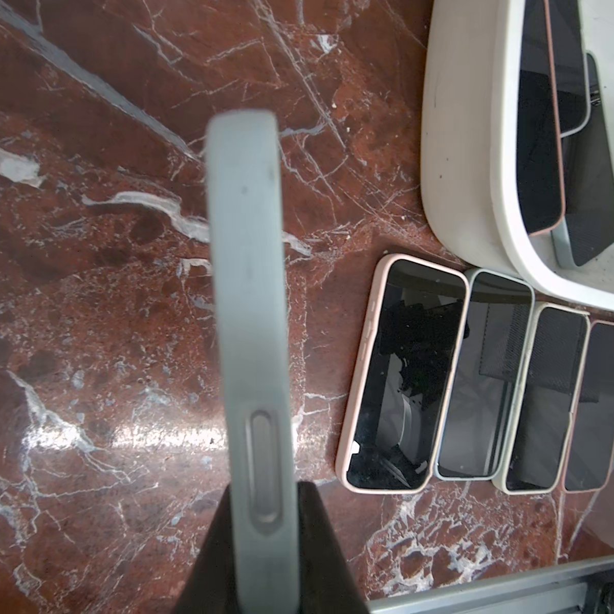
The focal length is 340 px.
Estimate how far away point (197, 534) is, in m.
0.204
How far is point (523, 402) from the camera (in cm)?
27.9
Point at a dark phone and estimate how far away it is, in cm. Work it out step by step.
Pixel: (609, 346)
Opposite edges: (584, 490), (613, 325)
Span in the image = √((613 - 584)² + (490 - 325)²) = 168 px
Real span ≈ 14.7 cm
Distance from the camera = focal length × real span / span in the image = 340 × 14.7 / 168 = 29.8 cm
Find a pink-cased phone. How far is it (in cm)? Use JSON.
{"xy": [346, 446], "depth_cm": 22.3}
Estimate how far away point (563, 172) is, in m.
0.266
